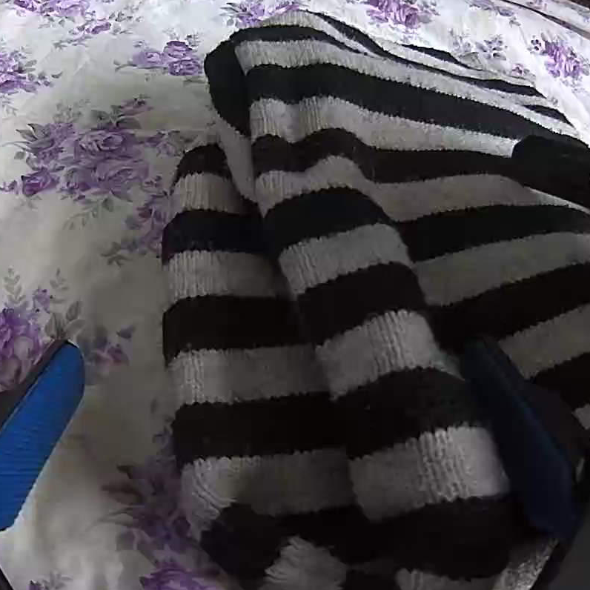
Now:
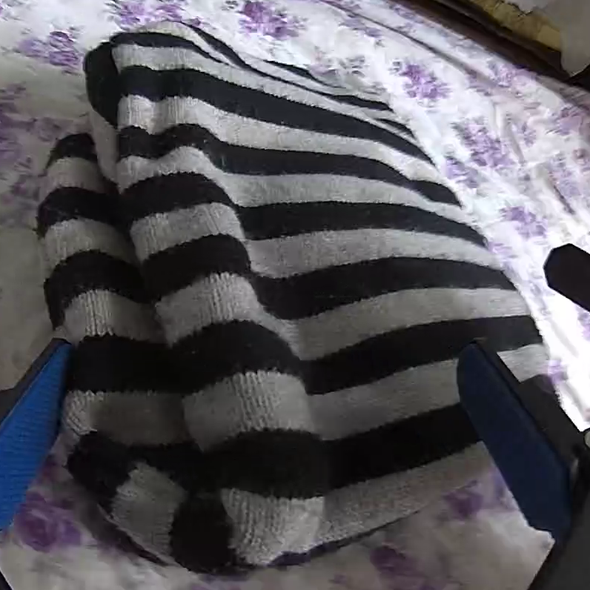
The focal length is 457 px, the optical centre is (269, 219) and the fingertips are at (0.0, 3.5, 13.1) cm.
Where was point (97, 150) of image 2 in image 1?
[230, 164]
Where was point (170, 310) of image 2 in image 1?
[335, 356]
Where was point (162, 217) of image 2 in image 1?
[318, 242]
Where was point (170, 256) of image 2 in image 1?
[333, 290]
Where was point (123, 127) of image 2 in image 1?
[258, 137]
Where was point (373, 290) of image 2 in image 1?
[554, 309]
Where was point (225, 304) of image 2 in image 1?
[406, 348]
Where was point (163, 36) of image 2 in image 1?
[290, 29]
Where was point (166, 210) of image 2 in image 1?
[321, 234]
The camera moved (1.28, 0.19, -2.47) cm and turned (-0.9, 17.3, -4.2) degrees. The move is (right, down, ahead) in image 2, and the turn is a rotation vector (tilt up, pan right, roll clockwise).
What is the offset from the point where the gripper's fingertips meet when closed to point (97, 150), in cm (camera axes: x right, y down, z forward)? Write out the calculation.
In image 1: (230, 164)
Lens distortion: too large to triangulate
Depth ≈ 15.3 cm
Right of the camera ≈ -6.1 cm
Down from the camera ≈ -2.5 cm
From the fingertips = (right, down, depth) - fingertips = (-6.1, -2.5, 15.3) - (0.0, 3.5, 13.1) = (-6.1, -6.0, 2.2) cm
Is that point where the fingertips would close? no
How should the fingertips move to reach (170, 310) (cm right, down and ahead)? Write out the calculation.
In image 1: (335, 356)
Lens distortion: small
Without the rotation = (335, 356) rotated by (0.9, -17.3, 4.2) degrees = (186, 348)
Parallax in y = 348 - 310 = 38 px
Pixels from centre = 348 - 219 = 129 px
Depth = (focal length · move down - pixels from centre · move ahead) / parallax = (457 · 0.19 - 129 · (-2.47)) / 38 = (86.83 - (-318.63)) / 38 = 405.46 / 38 = 10.7 cm
Right of the camera = (x - centre x) · depth / focal length = (170 - 269) · 10.7 / 457 = -2.3 cm
Down from the camera = (y - centre y) · depth / focal length = (310 - 219) · 10.7 / 457 = 2.1 cm
From the fingertips = (right, down, depth) - fingertips = (-2.3, 2.1, 10.7) - (0.0, 3.5, 13.1) = (-2.3, -1.4, -2.4) cm
Is that point where the fingertips would close? no
